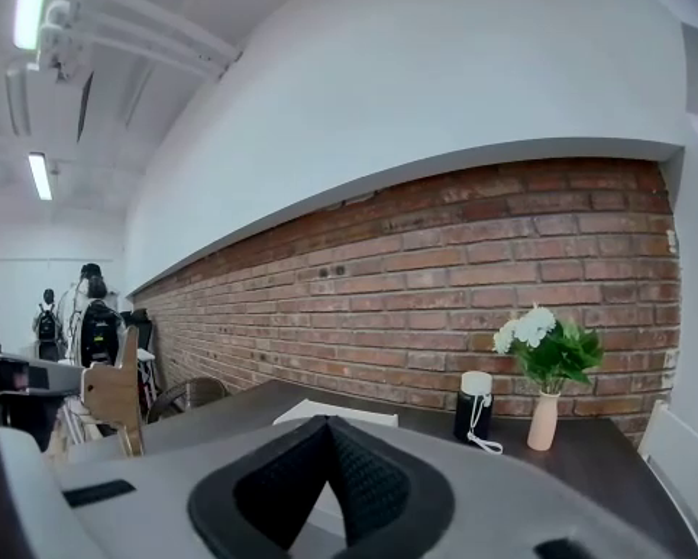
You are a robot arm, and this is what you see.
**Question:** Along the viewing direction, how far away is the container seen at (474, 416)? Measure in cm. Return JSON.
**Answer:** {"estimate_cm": 38.0}

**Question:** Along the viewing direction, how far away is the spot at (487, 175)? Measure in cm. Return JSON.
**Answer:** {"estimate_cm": 54.4}

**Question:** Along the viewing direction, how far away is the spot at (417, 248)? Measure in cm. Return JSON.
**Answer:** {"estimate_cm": 63.3}

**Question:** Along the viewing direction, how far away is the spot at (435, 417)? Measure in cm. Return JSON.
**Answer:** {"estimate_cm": 51.9}

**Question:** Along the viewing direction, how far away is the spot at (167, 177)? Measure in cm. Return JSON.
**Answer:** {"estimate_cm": 150.4}

